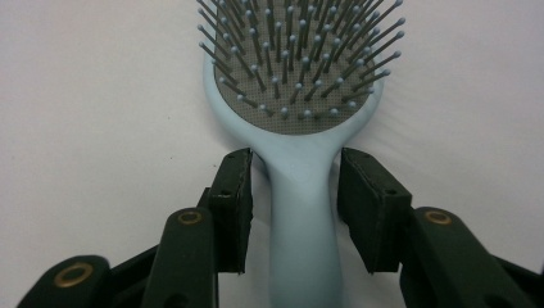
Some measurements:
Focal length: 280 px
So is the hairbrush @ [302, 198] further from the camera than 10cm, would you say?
No.
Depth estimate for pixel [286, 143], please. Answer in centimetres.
9.2
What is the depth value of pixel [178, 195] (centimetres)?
11.7
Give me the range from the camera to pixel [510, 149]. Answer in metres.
0.119
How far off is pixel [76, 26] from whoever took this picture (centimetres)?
13.8
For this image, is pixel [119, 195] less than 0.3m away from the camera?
Yes.
